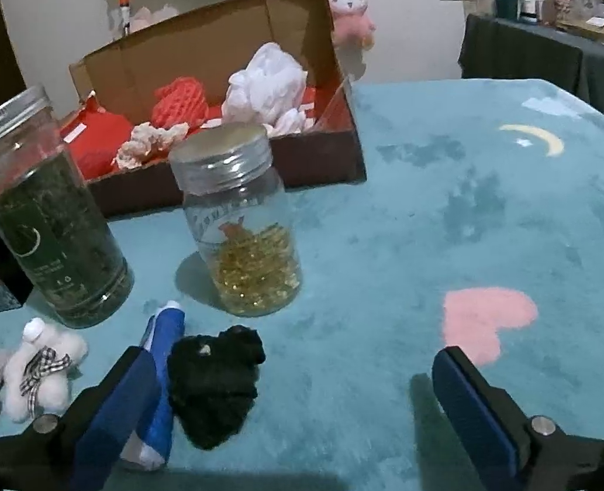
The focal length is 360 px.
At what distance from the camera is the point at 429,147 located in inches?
10.37

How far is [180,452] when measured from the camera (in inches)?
4.49

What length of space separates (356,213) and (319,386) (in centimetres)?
11.3

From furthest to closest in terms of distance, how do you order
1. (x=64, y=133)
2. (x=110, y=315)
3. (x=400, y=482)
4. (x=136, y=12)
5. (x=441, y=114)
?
(x=136, y=12)
(x=64, y=133)
(x=441, y=114)
(x=110, y=315)
(x=400, y=482)

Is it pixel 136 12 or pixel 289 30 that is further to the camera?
pixel 136 12

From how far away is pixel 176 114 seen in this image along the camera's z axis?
0.353 m

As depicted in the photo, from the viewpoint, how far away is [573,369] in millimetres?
106

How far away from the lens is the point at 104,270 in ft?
0.569

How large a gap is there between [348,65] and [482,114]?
977mm

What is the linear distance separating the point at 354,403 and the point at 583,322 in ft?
0.358

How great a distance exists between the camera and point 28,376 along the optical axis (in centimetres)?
13.5

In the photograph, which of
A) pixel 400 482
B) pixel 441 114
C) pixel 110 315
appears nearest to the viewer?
pixel 400 482

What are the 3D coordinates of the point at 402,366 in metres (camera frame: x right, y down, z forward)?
(0.039, 0.047, 0.129)

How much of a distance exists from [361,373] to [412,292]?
0.156 feet

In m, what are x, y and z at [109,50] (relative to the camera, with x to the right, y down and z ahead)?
(-0.270, -0.278, 0.398)

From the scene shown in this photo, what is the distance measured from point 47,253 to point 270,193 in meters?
0.115

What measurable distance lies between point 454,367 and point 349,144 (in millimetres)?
158

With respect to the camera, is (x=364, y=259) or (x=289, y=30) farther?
(x=289, y=30)

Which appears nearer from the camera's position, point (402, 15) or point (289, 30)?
point (289, 30)

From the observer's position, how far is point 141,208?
26.0 cm

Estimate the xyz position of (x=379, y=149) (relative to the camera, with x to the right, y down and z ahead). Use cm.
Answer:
(6.2, -7.6, 27.5)

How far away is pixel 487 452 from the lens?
6.6 cm

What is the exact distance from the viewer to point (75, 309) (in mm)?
167
